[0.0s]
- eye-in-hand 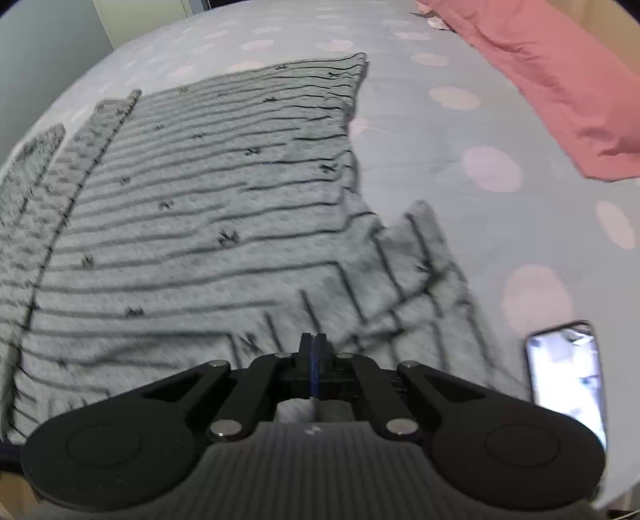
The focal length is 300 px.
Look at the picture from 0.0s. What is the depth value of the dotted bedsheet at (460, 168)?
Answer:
Measured from the camera, the dotted bedsheet at (460, 168) is 273 millimetres away.
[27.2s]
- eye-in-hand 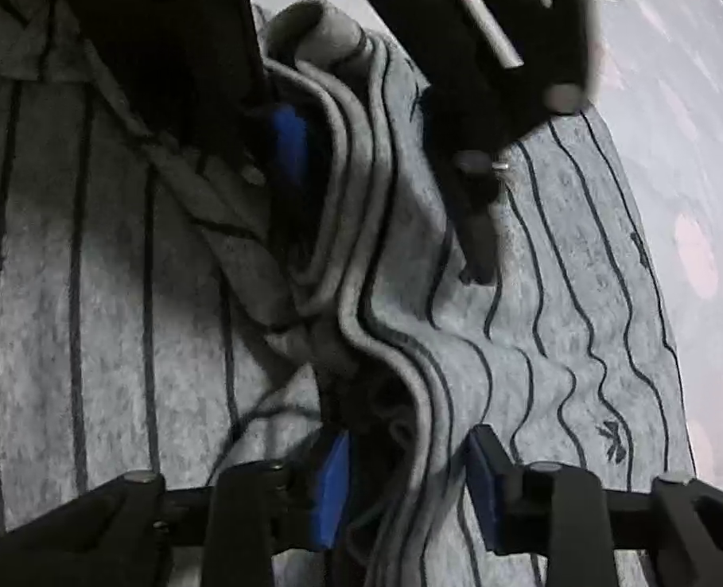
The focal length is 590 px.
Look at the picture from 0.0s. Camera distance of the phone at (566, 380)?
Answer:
From the look of it, the phone at (566, 380) is 166 millimetres from the camera.
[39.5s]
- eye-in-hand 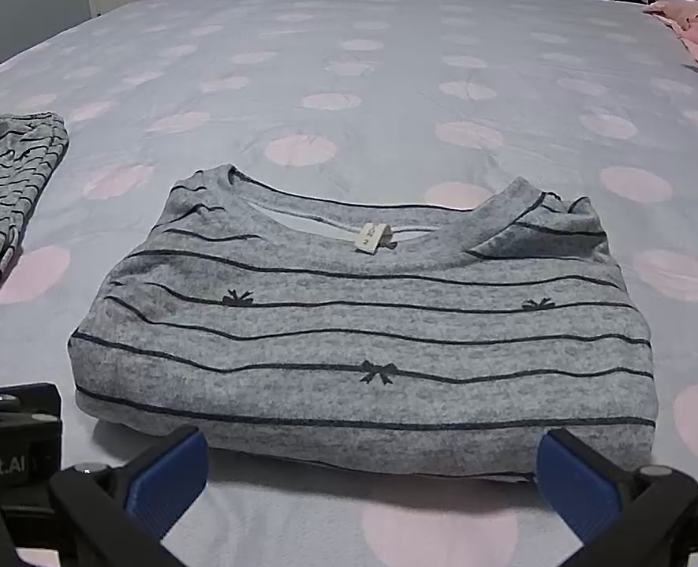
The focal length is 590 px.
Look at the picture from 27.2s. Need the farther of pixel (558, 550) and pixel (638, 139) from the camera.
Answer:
Of pixel (558, 550) and pixel (638, 139), the more remote from the camera is pixel (638, 139).
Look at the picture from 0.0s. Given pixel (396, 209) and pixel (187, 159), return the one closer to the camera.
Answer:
Checking pixel (396, 209) against pixel (187, 159), the one with less depth is pixel (396, 209).
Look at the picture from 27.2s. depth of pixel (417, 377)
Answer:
The depth of pixel (417, 377) is 129 millimetres.
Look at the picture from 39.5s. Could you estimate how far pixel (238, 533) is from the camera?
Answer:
From the lens, pixel (238, 533) is about 243 millimetres away.
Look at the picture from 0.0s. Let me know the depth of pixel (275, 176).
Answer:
The z-distance from the camera to pixel (275, 176) is 274 millimetres.
